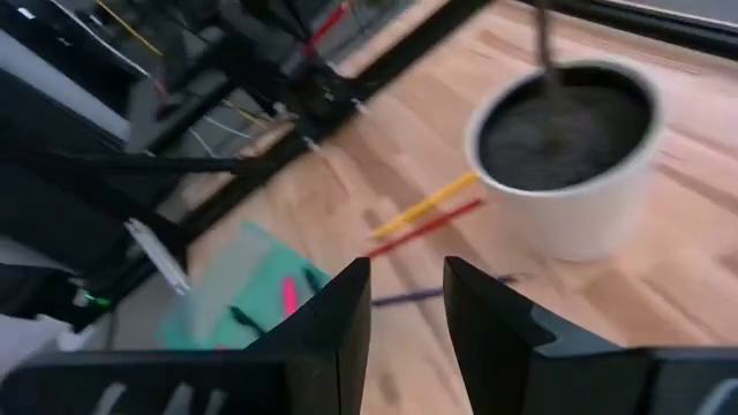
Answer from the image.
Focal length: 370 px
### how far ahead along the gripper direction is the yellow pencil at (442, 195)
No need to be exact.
approx. 349 mm

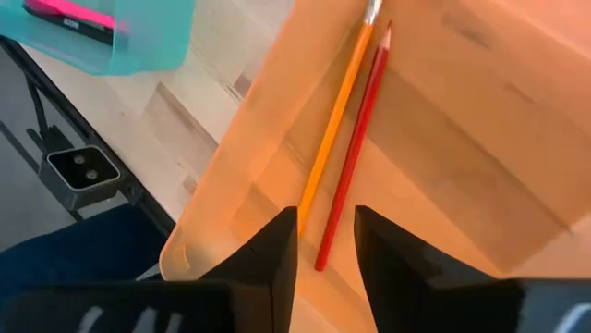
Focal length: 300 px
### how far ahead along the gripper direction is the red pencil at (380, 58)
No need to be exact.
approx. 97 mm

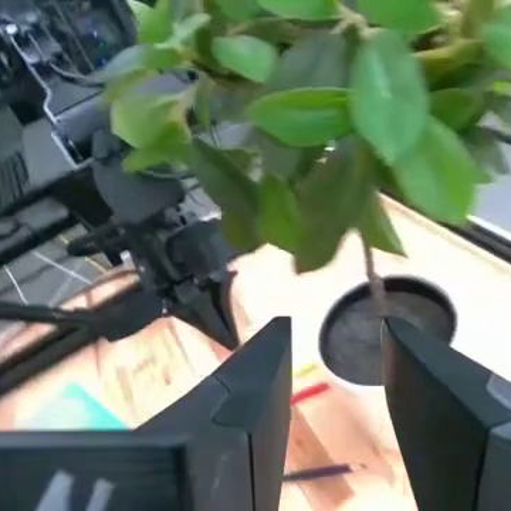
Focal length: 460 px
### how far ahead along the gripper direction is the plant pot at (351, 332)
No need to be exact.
approx. 281 mm

